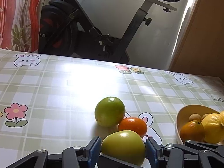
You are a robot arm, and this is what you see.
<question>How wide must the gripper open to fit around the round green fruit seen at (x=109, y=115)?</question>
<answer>4.6 cm</answer>
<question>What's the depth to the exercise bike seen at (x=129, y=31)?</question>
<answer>95.4 cm</answer>
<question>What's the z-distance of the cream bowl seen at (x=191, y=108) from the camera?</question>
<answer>32.3 cm</answer>
